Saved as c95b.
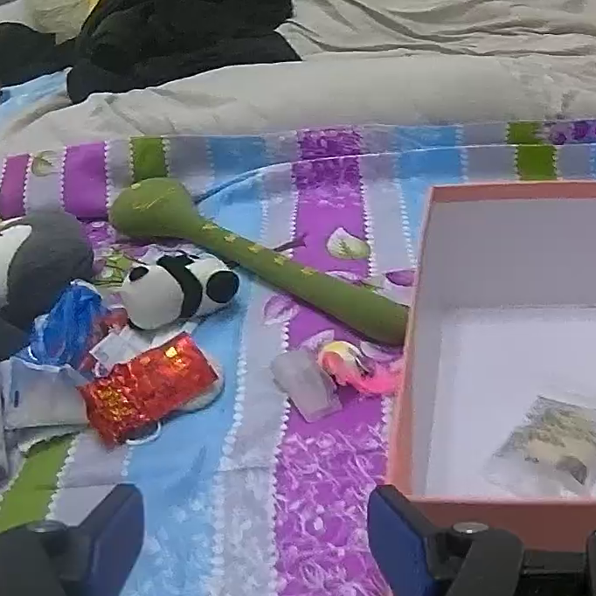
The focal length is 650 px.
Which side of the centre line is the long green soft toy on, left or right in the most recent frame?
left
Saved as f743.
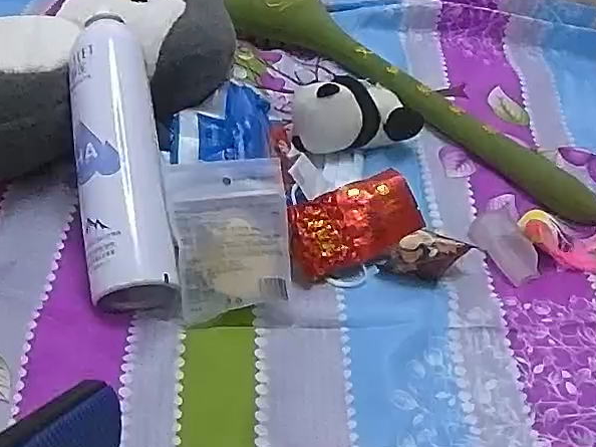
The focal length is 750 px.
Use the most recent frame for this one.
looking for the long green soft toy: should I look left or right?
right
